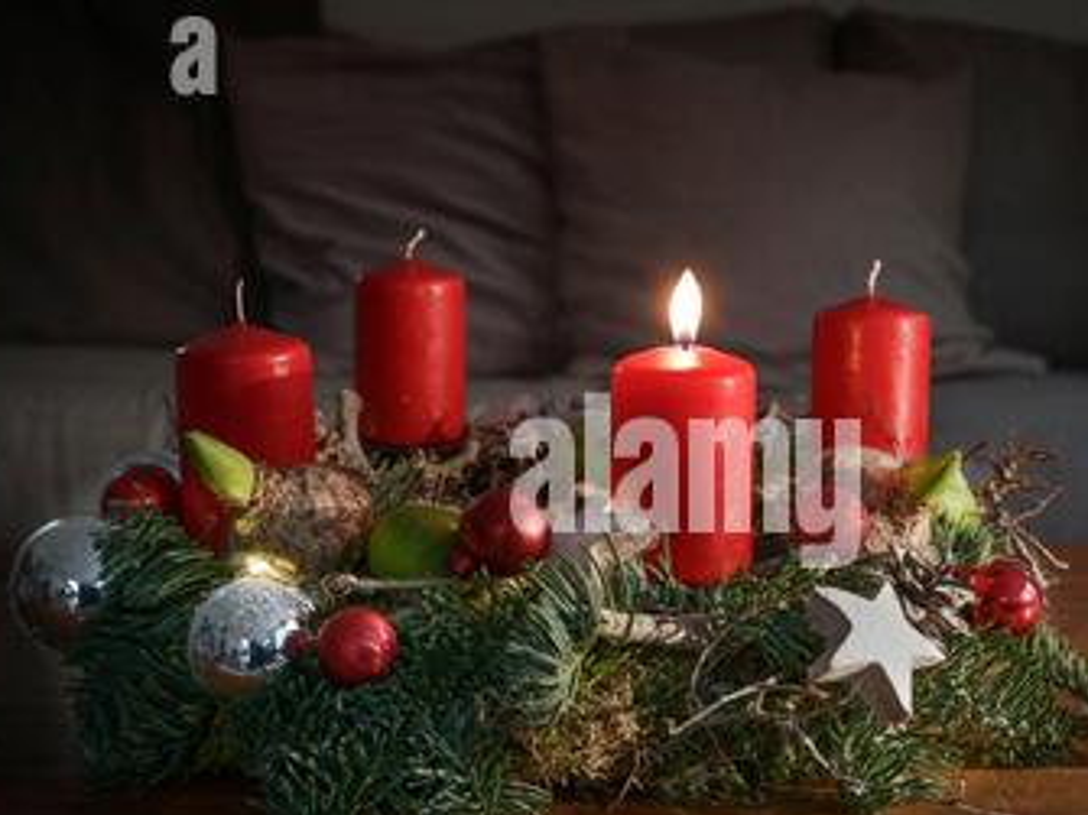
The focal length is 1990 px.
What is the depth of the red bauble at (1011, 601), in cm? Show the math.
Edge pixels: (1008, 558), (1009, 633)
Actual size ≈ 3.6 cm
Apparent size = sqrt((1009 - 1008)^2 + (633 - 558)^2) = 75 px
Distance = focal length * actual size / apparent size = 1990 * 3.6 / 75 = 95.5 cm
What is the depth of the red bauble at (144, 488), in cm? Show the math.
Edge pixels: (99, 497), (180, 497)
Actual size ≈ 4.5 cm
Apparent size = 180 - 99 = 81 px
Distance = focal length * actual size / apparent size = 1990 * 4.5 / 81 = 110.6 cm
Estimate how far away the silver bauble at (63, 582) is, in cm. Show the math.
Edge pixels: (60, 517), (59, 648)
Actual size ≈ 6.7 cm
Apparent size = sqrt((60 - 59)^2 + (648 - 517)^2) = 131 px
Distance = focal length * actual size / apparent size = 1990 * 6.7 / 131 = 101.8 cm
